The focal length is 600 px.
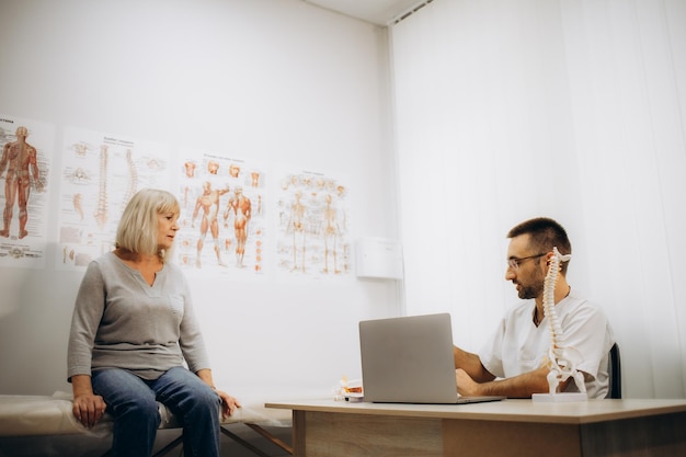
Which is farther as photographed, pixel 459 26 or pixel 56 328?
pixel 459 26

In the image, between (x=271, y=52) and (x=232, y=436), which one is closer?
(x=232, y=436)

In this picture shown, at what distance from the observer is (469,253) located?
3.33m

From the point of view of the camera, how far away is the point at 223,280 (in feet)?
10.6

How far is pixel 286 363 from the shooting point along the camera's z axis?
3373 millimetres

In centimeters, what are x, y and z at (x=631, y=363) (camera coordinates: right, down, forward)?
(119, 56, 250)

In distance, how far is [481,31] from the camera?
345 cm

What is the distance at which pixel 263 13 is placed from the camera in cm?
374

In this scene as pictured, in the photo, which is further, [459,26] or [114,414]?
[459,26]

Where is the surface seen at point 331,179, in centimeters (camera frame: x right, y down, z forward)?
(-7, -31, 379)

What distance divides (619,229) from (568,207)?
0.30m

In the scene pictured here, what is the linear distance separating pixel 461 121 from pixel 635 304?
146cm

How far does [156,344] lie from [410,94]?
90.3 inches

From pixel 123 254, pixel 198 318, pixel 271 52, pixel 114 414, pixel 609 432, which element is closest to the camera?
pixel 609 432

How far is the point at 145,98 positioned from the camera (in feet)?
10.5

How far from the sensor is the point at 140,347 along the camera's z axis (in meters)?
2.41

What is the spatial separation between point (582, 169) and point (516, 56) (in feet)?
2.60

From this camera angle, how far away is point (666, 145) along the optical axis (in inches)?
96.0

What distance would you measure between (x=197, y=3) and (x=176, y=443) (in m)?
2.40

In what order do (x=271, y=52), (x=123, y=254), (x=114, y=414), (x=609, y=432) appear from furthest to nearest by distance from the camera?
(x=271, y=52), (x=123, y=254), (x=114, y=414), (x=609, y=432)

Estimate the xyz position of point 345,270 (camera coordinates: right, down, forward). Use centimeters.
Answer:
(2, 26, 372)

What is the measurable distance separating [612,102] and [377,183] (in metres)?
1.67

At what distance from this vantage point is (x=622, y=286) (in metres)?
2.55
